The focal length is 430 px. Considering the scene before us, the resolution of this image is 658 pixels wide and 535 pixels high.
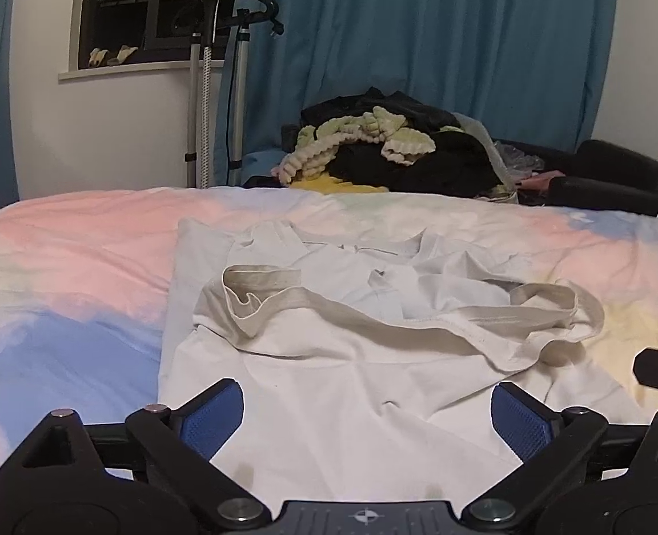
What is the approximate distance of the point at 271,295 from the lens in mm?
345

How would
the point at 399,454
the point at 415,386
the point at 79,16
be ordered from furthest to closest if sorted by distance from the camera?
1. the point at 79,16
2. the point at 415,386
3. the point at 399,454

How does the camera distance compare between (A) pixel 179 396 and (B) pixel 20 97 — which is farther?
(B) pixel 20 97

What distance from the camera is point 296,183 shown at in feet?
4.312

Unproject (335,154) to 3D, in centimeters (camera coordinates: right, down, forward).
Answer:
(1.8, -36.6, 136.1)

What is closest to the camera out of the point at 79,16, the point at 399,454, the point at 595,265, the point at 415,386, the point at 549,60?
the point at 399,454

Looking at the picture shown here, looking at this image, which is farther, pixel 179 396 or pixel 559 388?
pixel 559 388

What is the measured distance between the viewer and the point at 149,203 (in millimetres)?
560

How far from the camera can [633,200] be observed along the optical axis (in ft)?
3.721

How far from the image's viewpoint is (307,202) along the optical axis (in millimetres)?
645

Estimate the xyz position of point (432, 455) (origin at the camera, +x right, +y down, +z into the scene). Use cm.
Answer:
(6.3, 11.7, 24.3)

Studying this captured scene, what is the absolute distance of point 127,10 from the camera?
141.3 centimetres

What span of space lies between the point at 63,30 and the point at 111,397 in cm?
171.7

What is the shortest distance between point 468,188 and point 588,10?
49.97 inches

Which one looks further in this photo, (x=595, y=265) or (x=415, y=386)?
(x=595, y=265)

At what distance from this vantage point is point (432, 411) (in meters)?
0.282

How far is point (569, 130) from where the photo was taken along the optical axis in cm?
178.1

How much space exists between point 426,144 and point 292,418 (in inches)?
46.42

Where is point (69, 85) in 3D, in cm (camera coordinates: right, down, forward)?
(-105.5, -73.2, 137.8)

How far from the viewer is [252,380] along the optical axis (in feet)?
0.960

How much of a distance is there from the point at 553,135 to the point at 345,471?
2.026 m

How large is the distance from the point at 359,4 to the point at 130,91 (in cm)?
94.0

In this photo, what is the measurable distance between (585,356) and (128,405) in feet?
1.228
